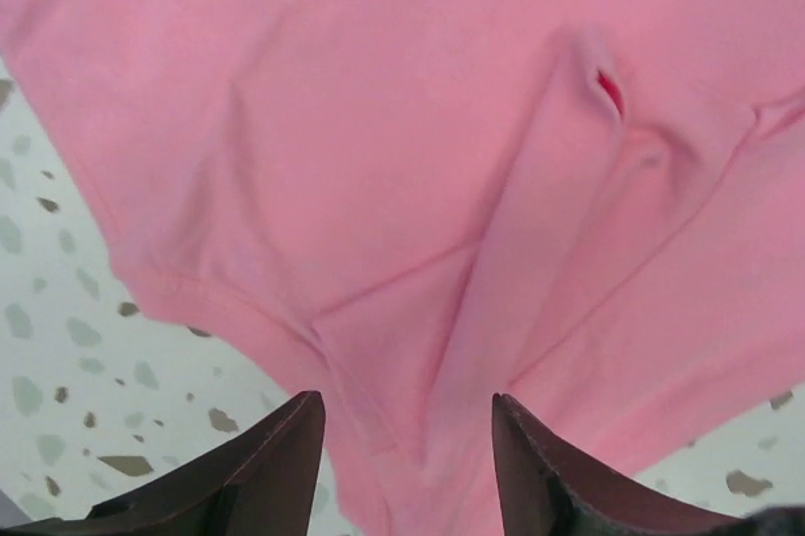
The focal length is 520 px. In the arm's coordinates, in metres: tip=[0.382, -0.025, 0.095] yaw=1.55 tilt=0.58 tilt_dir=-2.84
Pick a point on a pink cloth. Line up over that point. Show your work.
Pink cloth: at (433, 202)
Going straight down, the gripper lands at: (451, 317)
Error right in the picture ~ -0.009 m
Error up in the picture ~ 0.049 m
Picture right, in the arm's axes = (cos(yaw), sin(yaw)) = (cos(1.55), sin(1.55)) = (0.021, 1.000)
Picture up, in the arm's axes = (-sin(yaw), cos(yaw)) = (-1.000, 0.021)
Move = error right * picture right + error up * picture up = -0.009 * (0.021, 1.000) + 0.049 * (-1.000, 0.021) = (-0.049, -0.008) m
New position = tip + move = (0.382, -0.025) + (-0.049, -0.008) = (0.333, -0.033) m
Distance to move = sqrt((-0.049)**2 + (-0.008)**2) = 0.050 m
Already lined up (within 0.02 m)? 0.050 >= 0.02, so no
